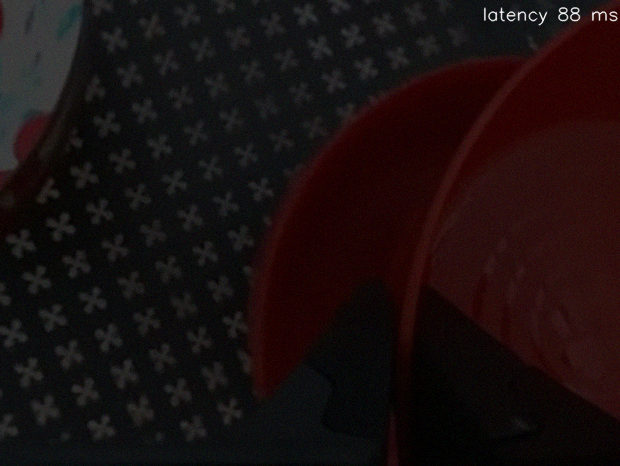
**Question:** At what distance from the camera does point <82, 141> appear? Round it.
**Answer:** ~19 cm.

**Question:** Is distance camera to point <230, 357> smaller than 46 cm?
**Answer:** Yep.

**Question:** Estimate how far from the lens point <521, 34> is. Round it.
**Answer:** ~22 cm.

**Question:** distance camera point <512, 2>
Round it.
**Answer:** ~22 cm.

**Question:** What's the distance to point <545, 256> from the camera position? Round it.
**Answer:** ~14 cm.

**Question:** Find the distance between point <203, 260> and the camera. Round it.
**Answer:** ~20 cm.

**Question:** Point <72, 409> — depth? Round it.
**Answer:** ~19 cm.

